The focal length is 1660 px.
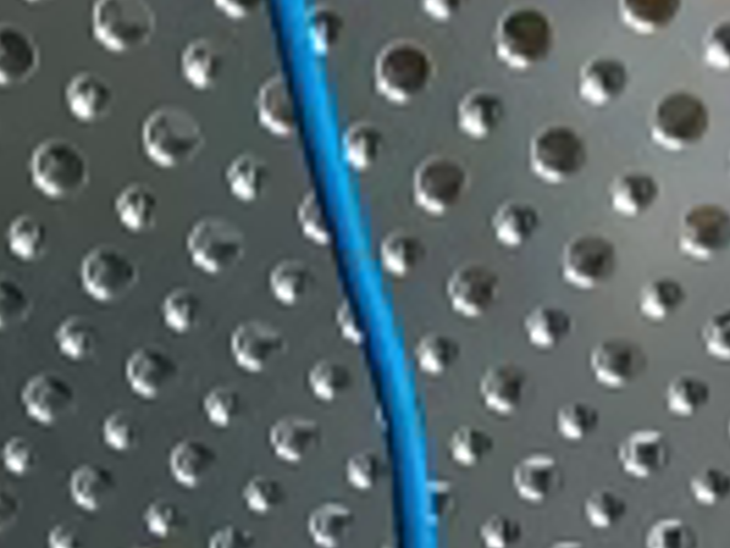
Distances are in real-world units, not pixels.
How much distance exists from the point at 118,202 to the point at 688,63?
0.096m

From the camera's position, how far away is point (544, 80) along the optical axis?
26.7 cm

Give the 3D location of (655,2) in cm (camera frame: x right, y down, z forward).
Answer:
(4.5, -4.2, 26.3)

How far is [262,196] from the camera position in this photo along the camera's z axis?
0.918ft

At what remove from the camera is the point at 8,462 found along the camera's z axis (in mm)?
308

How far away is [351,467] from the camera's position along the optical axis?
304mm

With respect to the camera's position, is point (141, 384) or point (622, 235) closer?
point (622, 235)

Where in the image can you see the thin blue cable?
(345, 190)

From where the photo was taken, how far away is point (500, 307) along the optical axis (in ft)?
0.936

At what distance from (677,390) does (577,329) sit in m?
0.024

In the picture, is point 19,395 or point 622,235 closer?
point 622,235

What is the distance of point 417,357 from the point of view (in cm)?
29.1

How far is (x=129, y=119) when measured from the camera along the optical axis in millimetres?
276

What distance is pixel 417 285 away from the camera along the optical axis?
0.935 feet

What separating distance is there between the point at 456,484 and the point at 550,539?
0.070 feet

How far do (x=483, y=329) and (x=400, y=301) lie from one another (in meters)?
0.015

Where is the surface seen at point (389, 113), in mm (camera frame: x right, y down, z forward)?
(4, -26, 272)
